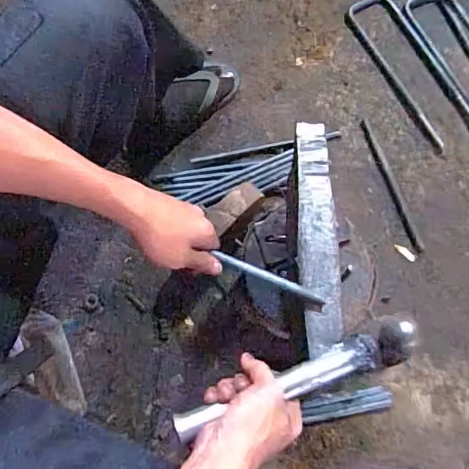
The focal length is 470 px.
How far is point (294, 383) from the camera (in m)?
0.435
